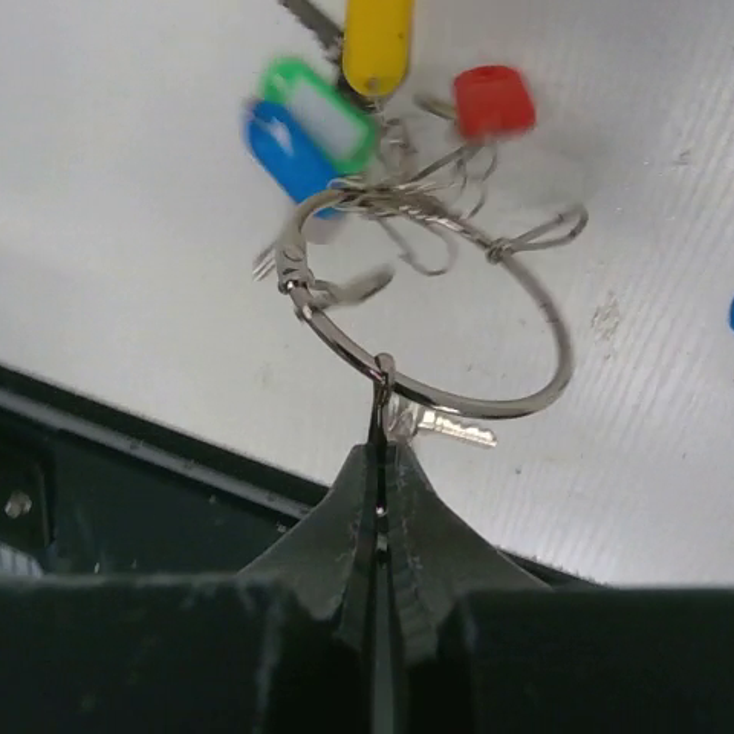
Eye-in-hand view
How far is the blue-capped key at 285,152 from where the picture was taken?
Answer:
~235 mm.
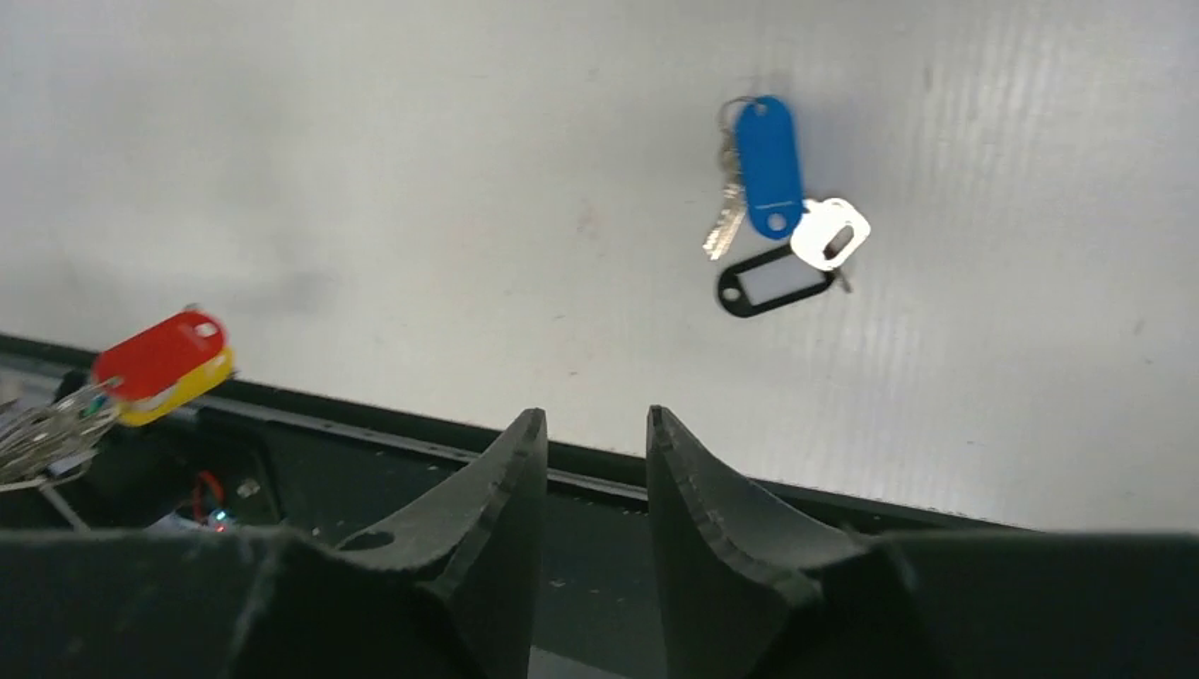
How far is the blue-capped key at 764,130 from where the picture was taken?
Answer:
~208 mm.
